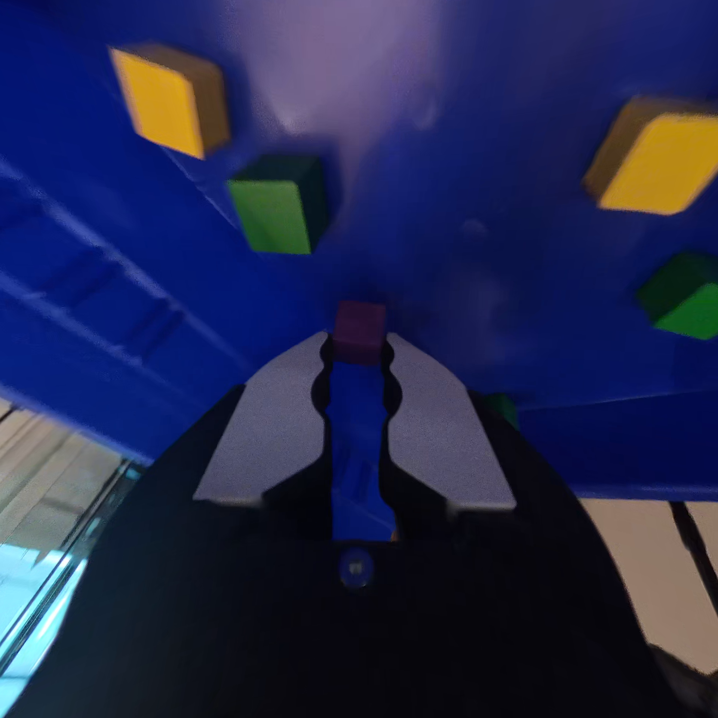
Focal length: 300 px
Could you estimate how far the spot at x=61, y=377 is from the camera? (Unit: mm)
88 millimeters
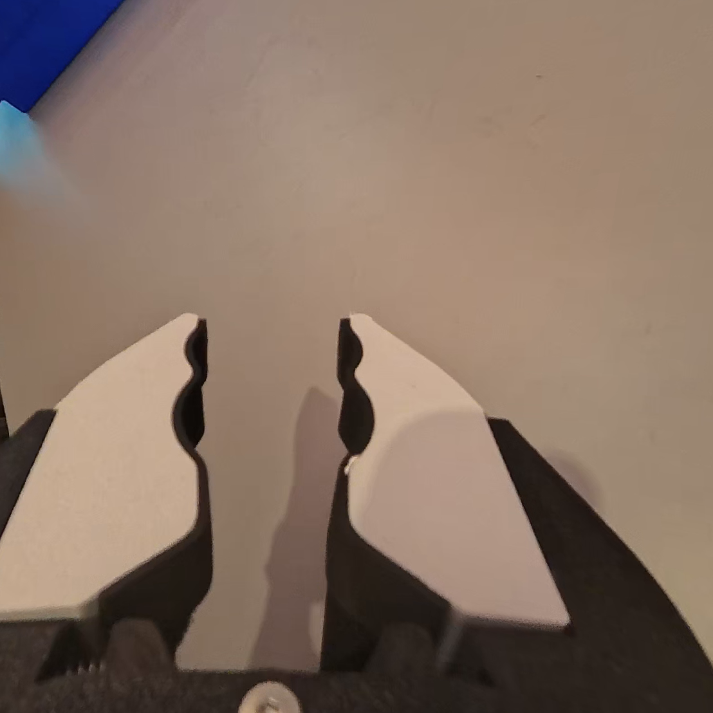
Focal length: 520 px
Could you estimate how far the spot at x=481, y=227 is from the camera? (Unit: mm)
241 millimeters
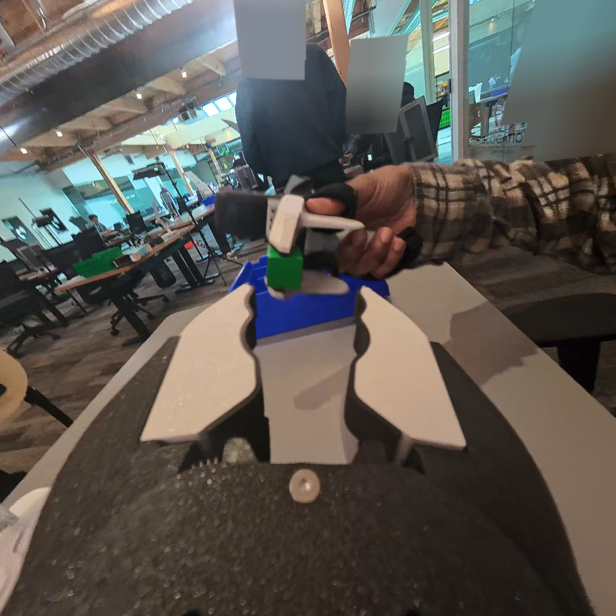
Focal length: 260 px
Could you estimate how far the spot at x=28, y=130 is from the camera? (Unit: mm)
3744 millimeters
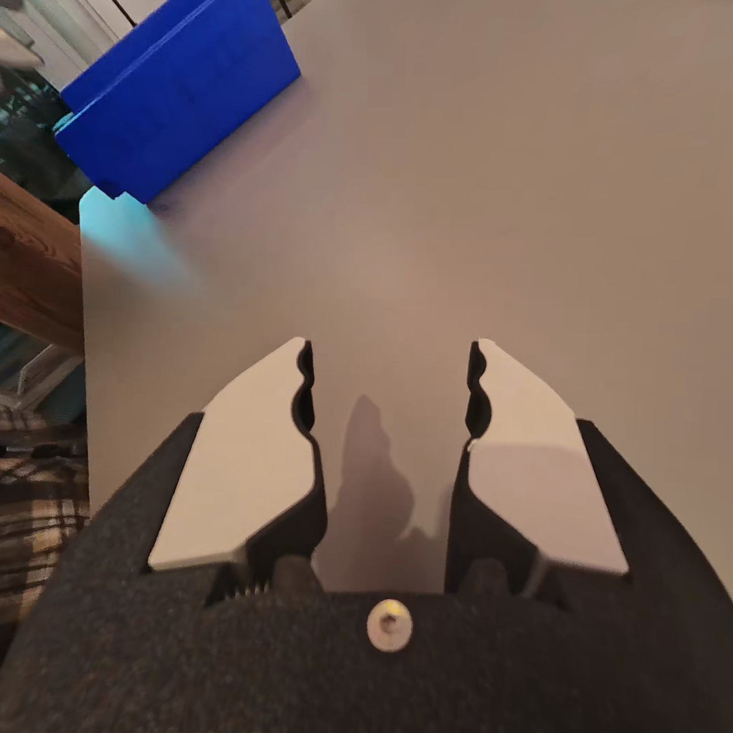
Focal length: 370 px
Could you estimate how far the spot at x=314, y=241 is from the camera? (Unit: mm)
308 millimeters
